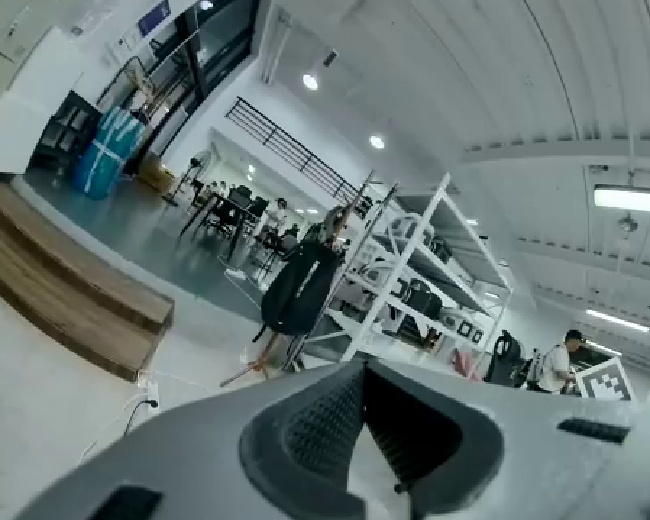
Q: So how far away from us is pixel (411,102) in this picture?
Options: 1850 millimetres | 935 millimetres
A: 1850 millimetres
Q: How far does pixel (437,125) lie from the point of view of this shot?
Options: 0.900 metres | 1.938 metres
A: 1.938 metres
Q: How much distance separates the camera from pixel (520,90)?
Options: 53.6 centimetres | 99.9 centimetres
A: 99.9 centimetres
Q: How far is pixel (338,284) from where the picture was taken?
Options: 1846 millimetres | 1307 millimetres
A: 1846 millimetres
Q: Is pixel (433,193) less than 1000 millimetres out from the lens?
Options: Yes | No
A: No
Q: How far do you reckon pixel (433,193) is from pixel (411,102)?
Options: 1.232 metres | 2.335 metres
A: 1.232 metres
